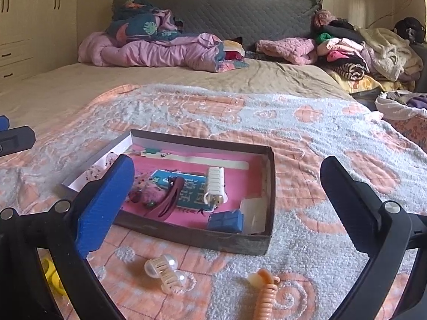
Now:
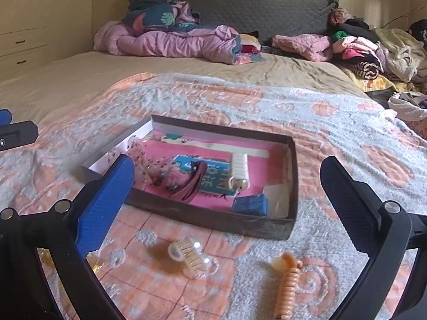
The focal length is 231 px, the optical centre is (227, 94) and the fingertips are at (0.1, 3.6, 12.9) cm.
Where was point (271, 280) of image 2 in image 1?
[248, 295]
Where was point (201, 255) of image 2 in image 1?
[176, 272]
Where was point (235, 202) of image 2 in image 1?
[210, 218]
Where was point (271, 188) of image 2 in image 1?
[248, 202]
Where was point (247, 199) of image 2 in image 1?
[222, 215]
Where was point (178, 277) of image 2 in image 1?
[156, 293]
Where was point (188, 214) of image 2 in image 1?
[165, 231]
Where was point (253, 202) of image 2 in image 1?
[228, 218]
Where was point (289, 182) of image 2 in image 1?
[267, 195]
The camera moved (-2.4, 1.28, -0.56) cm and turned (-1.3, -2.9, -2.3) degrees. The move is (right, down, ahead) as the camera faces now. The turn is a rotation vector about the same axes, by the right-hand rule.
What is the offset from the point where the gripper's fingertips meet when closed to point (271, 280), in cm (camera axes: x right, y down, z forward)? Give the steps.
In image 1: (248, 295)
Lens distortion: too large to triangulate
Depth ≈ 18.2 cm
Right of the camera ≈ 4.7 cm
Down from the camera ≈ 19.8 cm
Offset = (right, down, depth) - fingertips = (4.7, 19.8, 18.2) - (0.1, 3.6, 12.9) = (4.6, 16.2, 5.3) cm
Between the fingers? no
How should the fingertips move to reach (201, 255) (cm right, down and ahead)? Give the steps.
In image 1: (176, 272)
Lens distortion: too large to triangulate
Depth ≈ 19.2 cm
Right of the camera ≈ -2.7 cm
Down from the camera ≈ 16.5 cm
Offset = (right, down, depth) - fingertips = (-2.7, 16.5, 19.2) - (0.1, 3.6, 12.9) = (-2.8, 12.9, 6.3) cm
Between the fingers? no
